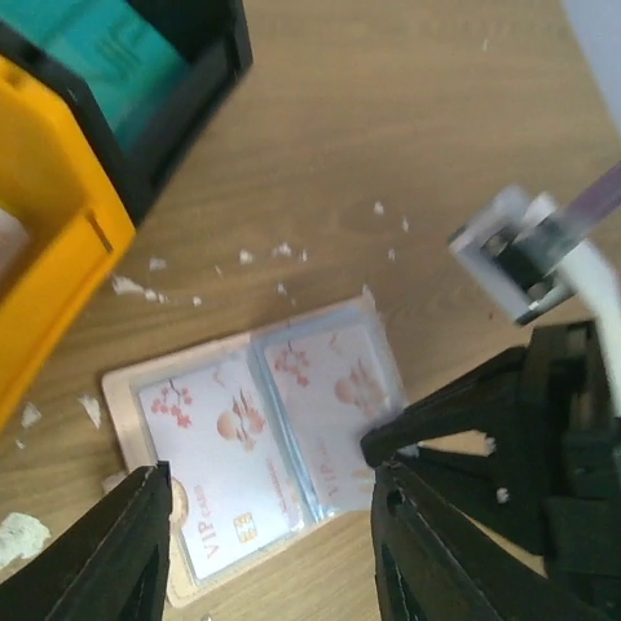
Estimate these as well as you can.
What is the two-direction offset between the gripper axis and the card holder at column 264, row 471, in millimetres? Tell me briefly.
It's 2 mm to the left and 100 mm down.
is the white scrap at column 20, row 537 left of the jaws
Yes
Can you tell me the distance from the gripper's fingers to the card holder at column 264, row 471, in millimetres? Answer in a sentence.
The separation between the fingertips and the card holder at column 264, row 471 measures 153 mm.
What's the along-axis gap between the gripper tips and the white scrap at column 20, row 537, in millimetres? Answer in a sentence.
The approach-axis offset between the TCP and the white scrap at column 20, row 537 is 69 mm.
